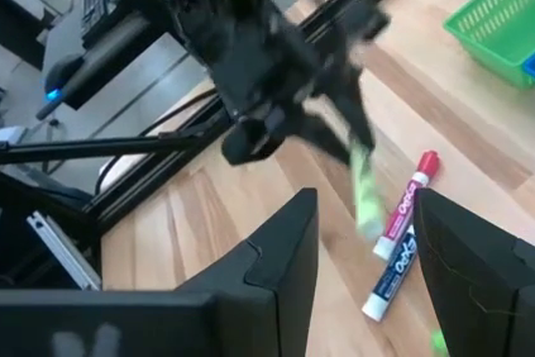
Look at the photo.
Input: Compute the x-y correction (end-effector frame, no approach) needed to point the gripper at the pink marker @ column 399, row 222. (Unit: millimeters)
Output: Right: 58 mm / down: 166 mm.
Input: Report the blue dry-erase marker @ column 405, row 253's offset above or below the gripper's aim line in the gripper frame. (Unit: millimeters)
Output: Down: 182 mm.
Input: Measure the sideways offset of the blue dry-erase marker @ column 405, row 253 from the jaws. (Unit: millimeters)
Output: Right: 61 mm.
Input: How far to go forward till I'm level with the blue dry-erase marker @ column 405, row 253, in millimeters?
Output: About 218 mm.
